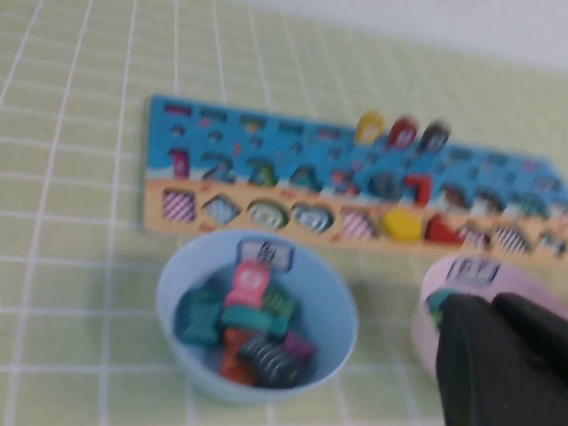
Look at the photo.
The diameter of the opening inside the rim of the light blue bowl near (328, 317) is 111 millimeters.
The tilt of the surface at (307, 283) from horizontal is 79 degrees.
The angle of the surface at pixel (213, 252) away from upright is 10 degrees.
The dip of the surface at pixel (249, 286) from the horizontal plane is 1 degree.
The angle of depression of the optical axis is 42 degrees.
